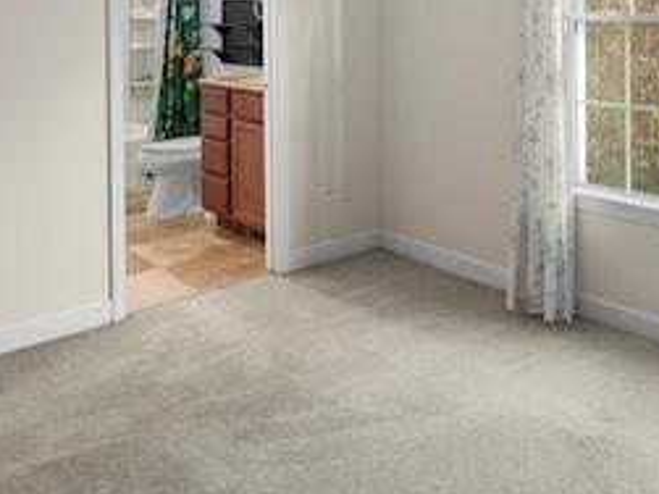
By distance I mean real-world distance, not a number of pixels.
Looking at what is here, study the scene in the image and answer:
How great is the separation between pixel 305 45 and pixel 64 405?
2.20 metres

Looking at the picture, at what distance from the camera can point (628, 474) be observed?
2.59 meters

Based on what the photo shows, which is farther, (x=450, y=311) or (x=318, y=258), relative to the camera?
(x=318, y=258)

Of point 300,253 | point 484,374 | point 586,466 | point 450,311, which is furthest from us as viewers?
point 300,253

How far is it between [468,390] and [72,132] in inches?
78.7

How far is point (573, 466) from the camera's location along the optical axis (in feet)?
8.71

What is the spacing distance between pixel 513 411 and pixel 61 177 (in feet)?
7.00

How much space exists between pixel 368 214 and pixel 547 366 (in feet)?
6.06

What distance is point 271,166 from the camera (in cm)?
462

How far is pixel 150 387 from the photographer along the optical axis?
11.2ft

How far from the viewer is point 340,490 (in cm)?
262

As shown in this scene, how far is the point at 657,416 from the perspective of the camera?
2.91 m

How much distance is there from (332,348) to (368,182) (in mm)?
1520

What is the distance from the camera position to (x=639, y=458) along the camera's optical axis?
8.75 ft

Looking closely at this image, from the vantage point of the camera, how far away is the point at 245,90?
198 inches

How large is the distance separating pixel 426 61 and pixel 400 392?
198 centimetres

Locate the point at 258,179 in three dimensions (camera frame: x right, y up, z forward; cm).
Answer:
(-39, 39, 503)

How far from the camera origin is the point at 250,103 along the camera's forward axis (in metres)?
4.99

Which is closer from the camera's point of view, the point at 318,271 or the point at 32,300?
the point at 32,300

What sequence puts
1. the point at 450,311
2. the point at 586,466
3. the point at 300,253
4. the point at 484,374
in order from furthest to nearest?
the point at 300,253, the point at 450,311, the point at 484,374, the point at 586,466

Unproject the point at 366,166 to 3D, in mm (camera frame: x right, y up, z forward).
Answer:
(220, 459, 4923)

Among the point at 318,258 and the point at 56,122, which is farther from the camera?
the point at 318,258

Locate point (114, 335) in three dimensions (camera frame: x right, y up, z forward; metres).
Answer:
(-0.90, -0.36, 3.95)
